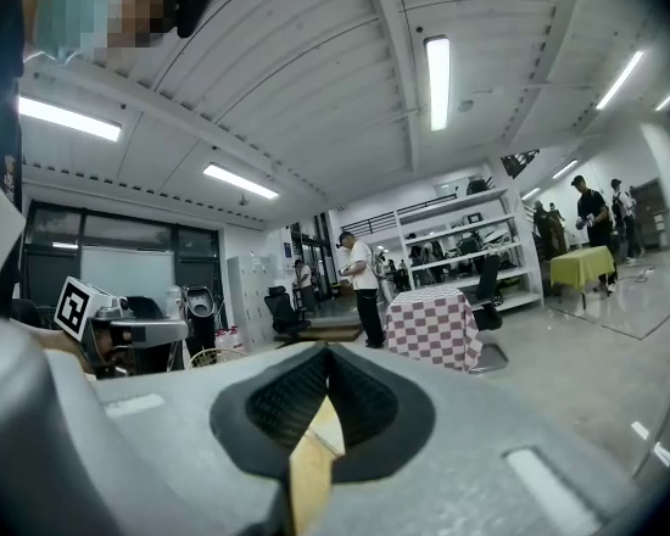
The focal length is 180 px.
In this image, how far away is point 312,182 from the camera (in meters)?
3.210

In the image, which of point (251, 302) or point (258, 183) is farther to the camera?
point (251, 302)

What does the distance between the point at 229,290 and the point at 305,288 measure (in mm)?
1870

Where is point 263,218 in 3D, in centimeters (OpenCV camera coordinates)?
(-184.5, -126.8, 446.4)

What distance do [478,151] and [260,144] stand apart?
379.5cm

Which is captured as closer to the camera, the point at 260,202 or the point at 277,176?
the point at 277,176

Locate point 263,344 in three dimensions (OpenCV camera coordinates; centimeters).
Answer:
(-146.1, 160.6, 357.5)

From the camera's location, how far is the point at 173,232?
9.493 ft

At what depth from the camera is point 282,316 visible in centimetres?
308.9

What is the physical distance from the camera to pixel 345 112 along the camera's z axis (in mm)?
1762

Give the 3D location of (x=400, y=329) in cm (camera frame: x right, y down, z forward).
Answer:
(54.0, 51.3, 147.3)

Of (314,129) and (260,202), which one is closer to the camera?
(314,129)

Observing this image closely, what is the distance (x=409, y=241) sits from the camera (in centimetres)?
273.7

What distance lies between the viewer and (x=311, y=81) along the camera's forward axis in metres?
1.264

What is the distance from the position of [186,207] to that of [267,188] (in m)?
1.886

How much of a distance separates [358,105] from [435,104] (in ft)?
2.802

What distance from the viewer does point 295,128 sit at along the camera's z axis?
1867 mm

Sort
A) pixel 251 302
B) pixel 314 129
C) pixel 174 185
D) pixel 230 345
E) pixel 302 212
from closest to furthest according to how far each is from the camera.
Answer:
pixel 314 129 < pixel 174 185 < pixel 230 345 < pixel 251 302 < pixel 302 212

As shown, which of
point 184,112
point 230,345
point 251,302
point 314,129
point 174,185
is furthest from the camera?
point 251,302

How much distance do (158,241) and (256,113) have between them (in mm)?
3011

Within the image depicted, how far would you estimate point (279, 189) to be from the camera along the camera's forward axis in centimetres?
327.3

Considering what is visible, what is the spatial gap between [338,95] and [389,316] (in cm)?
226.5

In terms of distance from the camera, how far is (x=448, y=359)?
129.7 centimetres
